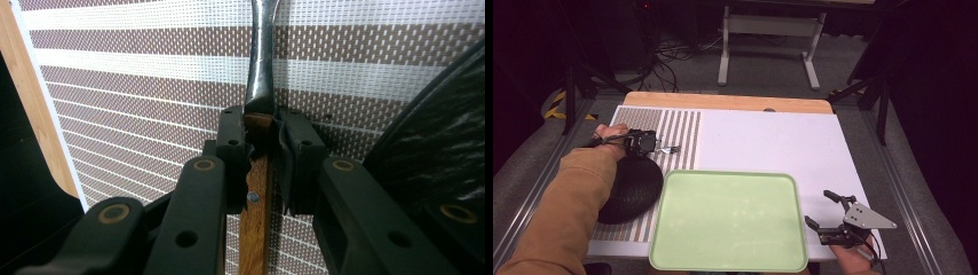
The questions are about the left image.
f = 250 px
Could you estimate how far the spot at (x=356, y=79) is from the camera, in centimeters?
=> 8.5 cm.
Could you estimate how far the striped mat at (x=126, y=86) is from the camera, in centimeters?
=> 14.2 cm.
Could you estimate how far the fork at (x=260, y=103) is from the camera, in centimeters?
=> 9.2 cm.
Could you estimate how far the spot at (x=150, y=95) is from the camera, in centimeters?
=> 13.6 cm.
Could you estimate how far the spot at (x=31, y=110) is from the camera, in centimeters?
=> 26.0 cm.
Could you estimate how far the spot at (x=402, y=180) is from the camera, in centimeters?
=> 7.1 cm.
